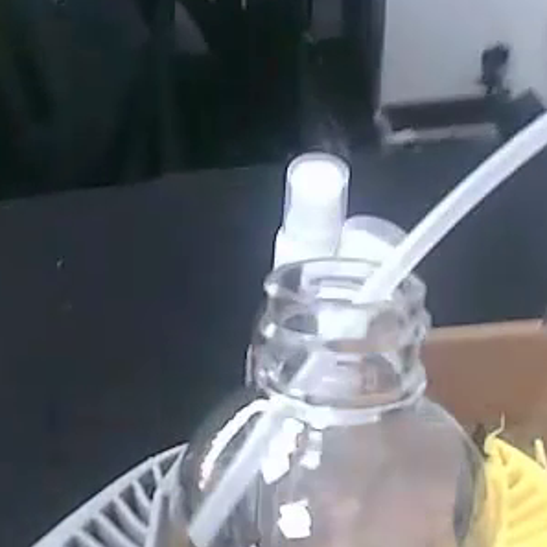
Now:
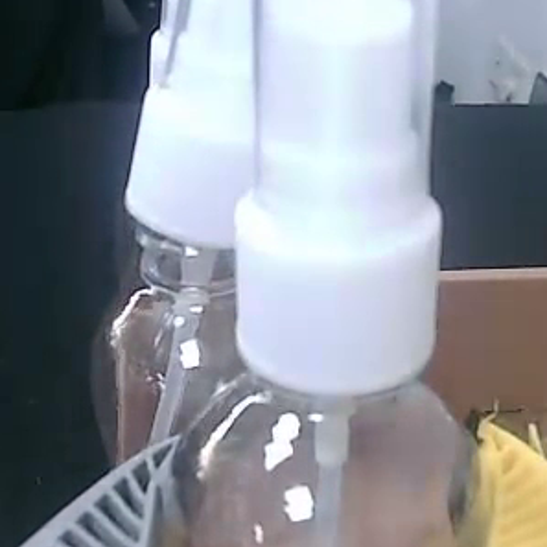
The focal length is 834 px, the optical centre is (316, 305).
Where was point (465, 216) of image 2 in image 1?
[493, 246]
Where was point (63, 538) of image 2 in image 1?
on the gripper
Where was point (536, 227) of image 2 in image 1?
out of view
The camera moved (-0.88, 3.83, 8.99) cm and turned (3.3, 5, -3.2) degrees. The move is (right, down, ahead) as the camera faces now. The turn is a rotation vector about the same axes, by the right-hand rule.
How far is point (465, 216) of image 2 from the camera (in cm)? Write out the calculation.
In image 1: (493, 246)
Lens distortion: small
Corrected for the turn = (493, 246) rotated by (-3.3, -5, 3.2) degrees = (419, 302)
Shift in y = 302 − 216 = 86 px
Pixels from centre = 302 − 305 = -3 px
Depth = (focal length × move down − pixels from centre × move ahead) ÷ shift = (834 × 3.83 − (-3) × 8.99) ÷ 86 = (3194.22 − (-26.97)) ÷ 86 = 3221.19 ÷ 86 = 37.5 cm
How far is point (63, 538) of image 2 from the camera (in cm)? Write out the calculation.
In image 1: it moves with the camera, so can't triangulate
Depth ≈ 9.9 cm
